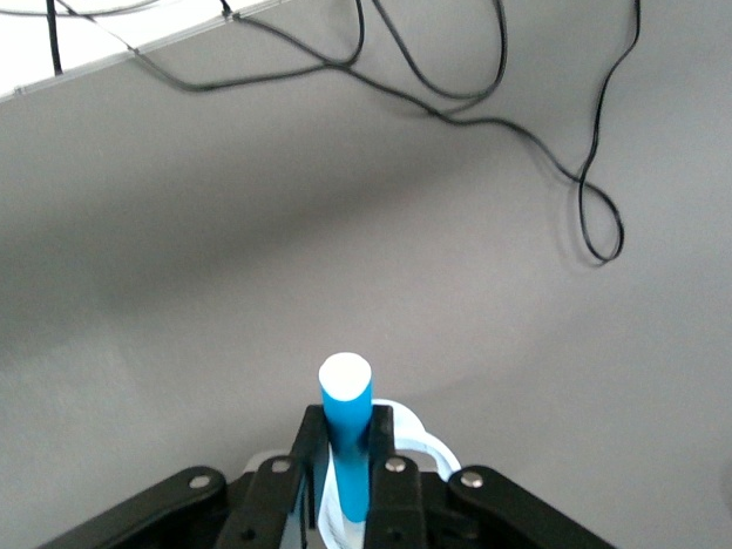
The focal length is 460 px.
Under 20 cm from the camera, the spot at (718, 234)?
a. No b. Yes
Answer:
a.
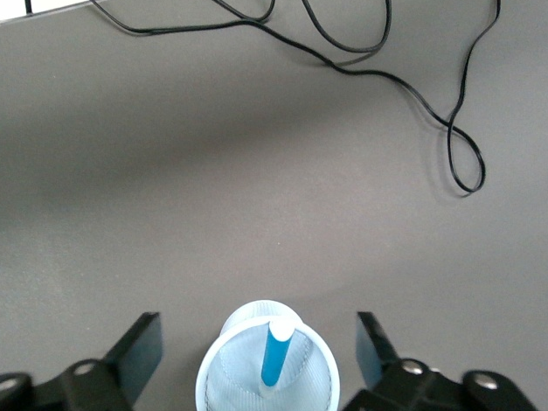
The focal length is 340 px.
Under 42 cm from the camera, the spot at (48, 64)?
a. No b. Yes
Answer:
b.
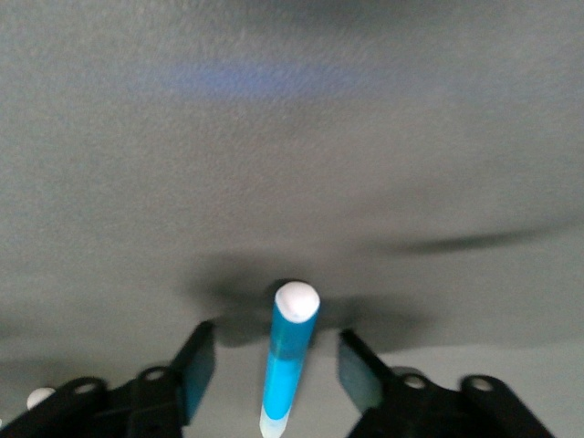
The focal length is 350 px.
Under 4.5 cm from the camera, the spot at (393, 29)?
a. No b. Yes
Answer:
a.
